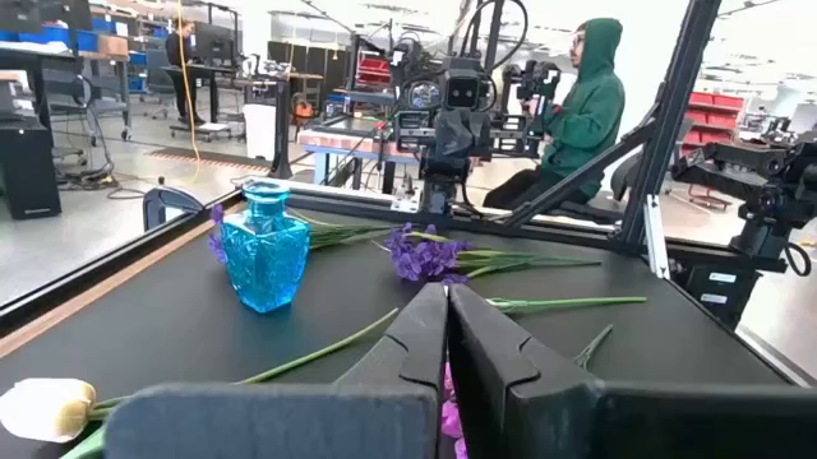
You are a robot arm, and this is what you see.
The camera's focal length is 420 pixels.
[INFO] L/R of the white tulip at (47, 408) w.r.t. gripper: left
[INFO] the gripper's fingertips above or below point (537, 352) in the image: above
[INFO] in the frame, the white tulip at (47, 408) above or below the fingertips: below
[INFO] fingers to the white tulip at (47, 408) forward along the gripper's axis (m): 0.116
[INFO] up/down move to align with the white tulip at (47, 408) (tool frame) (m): down by 0.144
